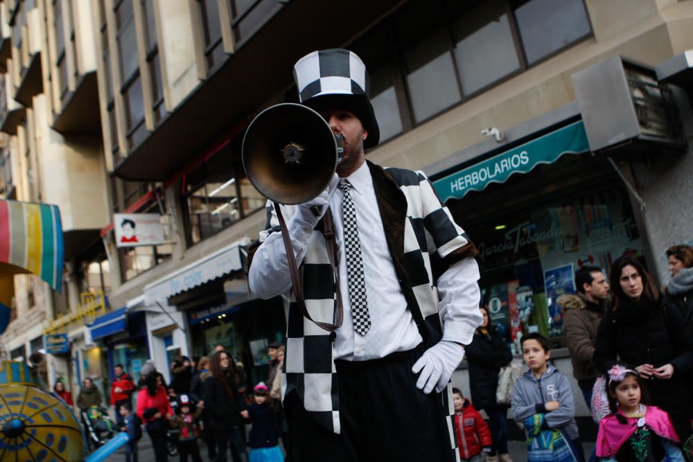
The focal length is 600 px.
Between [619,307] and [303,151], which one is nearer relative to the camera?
[303,151]

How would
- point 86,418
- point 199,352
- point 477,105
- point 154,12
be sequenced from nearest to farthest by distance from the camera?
point 477,105, point 86,418, point 154,12, point 199,352

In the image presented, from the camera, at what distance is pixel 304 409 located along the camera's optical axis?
202 centimetres

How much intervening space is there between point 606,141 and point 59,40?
2176 cm

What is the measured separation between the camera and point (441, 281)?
7.23ft

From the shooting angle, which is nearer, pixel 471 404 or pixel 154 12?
pixel 471 404

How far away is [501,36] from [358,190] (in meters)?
6.82

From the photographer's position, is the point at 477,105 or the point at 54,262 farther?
the point at 477,105

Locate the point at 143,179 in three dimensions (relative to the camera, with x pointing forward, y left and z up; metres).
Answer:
(16.92, 5.78, 1.46)

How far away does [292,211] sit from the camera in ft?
7.25

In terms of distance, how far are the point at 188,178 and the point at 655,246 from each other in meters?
12.3

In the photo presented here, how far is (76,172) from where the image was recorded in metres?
22.8

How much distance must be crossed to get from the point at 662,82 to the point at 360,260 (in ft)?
17.6

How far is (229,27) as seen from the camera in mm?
11141

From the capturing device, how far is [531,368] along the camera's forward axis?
524cm

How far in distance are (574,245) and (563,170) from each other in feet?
3.24

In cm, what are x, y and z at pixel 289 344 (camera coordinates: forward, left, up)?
(210, 20, -40)

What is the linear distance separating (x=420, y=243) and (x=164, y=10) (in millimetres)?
13376

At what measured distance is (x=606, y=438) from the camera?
4.16 metres

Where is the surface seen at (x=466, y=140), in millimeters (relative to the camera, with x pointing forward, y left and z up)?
(8523, -1720, 1298)

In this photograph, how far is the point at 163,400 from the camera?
9.19 m

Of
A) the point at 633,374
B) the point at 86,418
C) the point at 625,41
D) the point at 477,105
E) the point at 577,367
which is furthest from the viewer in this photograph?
the point at 86,418

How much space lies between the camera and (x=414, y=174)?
2.33m
